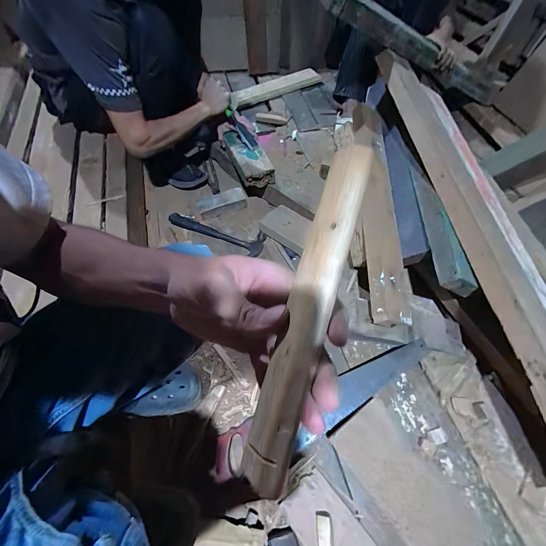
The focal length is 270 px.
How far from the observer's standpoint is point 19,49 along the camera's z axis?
4.701 ft

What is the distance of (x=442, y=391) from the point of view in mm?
666

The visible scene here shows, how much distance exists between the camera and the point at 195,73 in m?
0.976

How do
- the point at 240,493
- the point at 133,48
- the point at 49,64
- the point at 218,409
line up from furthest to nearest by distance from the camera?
the point at 49,64 → the point at 133,48 → the point at 218,409 → the point at 240,493

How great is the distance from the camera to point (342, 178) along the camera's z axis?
17.1 cm

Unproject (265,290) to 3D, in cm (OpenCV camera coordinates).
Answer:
(-0.5, 1.2, 18.2)

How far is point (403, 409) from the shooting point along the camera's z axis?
65.4cm

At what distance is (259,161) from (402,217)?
1.573ft

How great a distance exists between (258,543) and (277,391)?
568mm

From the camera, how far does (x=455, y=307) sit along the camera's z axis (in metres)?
0.731

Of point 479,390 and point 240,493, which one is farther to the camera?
point 479,390

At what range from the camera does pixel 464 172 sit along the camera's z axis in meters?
0.681

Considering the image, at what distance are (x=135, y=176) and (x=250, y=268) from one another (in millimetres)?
1065

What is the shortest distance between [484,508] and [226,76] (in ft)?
6.656

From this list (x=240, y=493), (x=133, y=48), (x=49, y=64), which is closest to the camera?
(x=240, y=493)

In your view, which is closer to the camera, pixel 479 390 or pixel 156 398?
pixel 156 398

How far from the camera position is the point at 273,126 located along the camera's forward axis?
1.226 metres

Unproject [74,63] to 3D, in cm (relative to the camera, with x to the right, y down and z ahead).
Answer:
(-50.0, -52.7, 69.1)

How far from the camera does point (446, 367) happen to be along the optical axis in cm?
68.5

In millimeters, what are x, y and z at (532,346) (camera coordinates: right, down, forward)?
(494, 139, 523)

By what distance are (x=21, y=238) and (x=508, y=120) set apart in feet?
5.266

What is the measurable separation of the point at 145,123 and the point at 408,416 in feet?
3.330

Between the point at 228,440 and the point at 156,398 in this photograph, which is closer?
the point at 156,398
